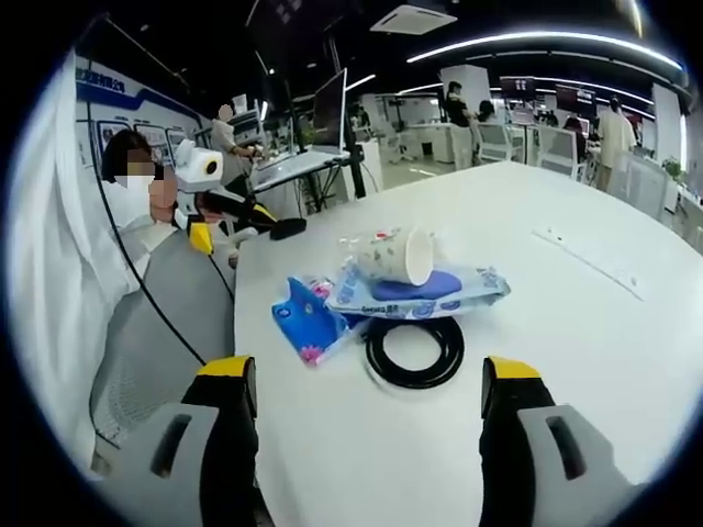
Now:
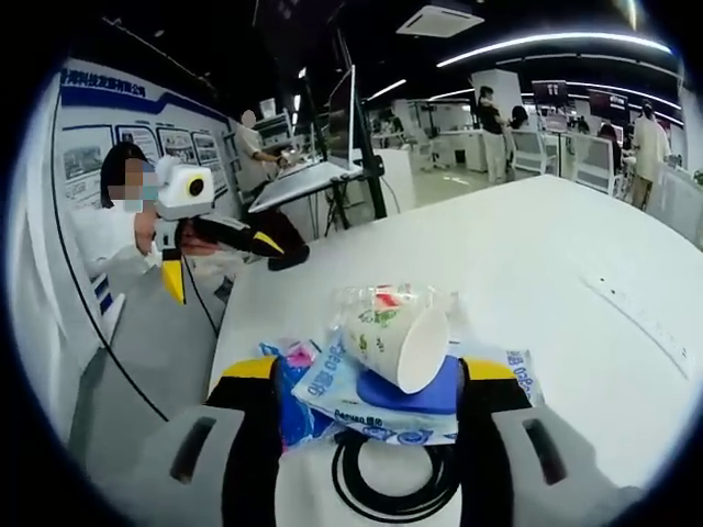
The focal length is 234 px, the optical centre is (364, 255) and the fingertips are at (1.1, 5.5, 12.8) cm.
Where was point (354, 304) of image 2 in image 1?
[360, 243]
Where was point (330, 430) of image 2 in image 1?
[358, 328]
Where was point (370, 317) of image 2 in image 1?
[378, 241]
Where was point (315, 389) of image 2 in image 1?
[342, 299]
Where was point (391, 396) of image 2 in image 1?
[401, 292]
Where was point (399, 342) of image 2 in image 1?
[403, 246]
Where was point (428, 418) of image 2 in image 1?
[431, 299]
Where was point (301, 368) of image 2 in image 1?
[322, 296]
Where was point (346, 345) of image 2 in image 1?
[360, 265]
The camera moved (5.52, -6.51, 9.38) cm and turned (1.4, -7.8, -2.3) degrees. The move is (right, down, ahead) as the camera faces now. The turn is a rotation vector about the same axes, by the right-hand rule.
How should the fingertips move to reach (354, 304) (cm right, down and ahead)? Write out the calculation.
Same point in image 1: (360, 243)
Lens distortion: small
Corrected for the turn = (360, 243) rotated by (-1.4, 7.8, 2.3) degrees = (392, 249)
Disparity in y = 249 − 304 = -55 px
Pixels from centre = 249 − 255 = -6 px
Depth = (focal length × move down − pixels from centre × move ahead) ÷ disparity = (234 × (-6.51) − (-6) × 9.38) ÷ (-55) = (-1523.34 − (-56.28)) ÷ (-55) = -1467.06 ÷ (-55) = 26.7 cm
Right of the camera ≈ -1.2 cm
Down from the camera ≈ 5.7 cm
From the fingertips = (right, down, depth) − fingertips = (-1.2, 5.7, 26.7) − (1.1, 5.5, 12.8) = (-2.3, 0.2, 13.9) cm
Between the fingers? no
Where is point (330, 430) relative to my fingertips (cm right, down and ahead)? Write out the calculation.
Same point in image 1: (358, 328)
Lens distortion: too large to triangulate
Depth ≈ 16.2 cm
Right of the camera ≈ -3.0 cm
Down from the camera ≈ 15.6 cm
From the fingertips = (right, down, depth) − fingertips = (-3.0, 15.6, 16.2) − (1.1, 5.5, 12.8) = (-4.1, 10.1, 3.4) cm
Between the fingers? no
